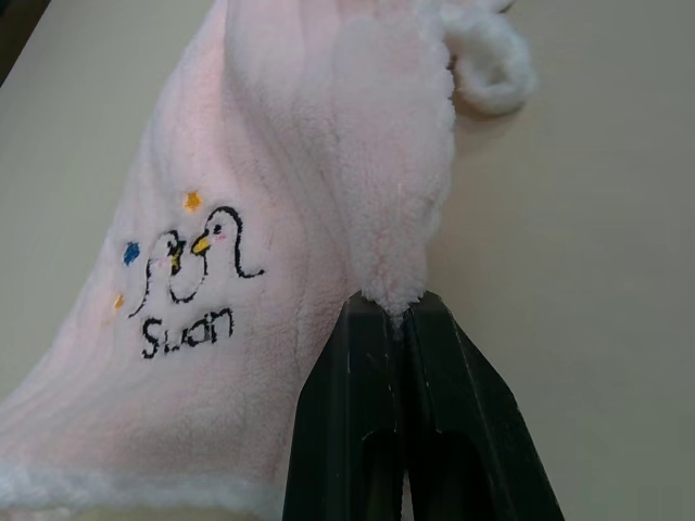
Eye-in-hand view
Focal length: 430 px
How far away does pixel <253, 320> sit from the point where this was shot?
115 millimeters

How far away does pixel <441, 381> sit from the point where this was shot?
65 millimeters

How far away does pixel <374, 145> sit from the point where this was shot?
93 millimeters

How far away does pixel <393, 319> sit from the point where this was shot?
78 millimeters

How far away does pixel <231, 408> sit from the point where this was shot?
106 millimeters

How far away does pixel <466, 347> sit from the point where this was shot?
70 millimeters

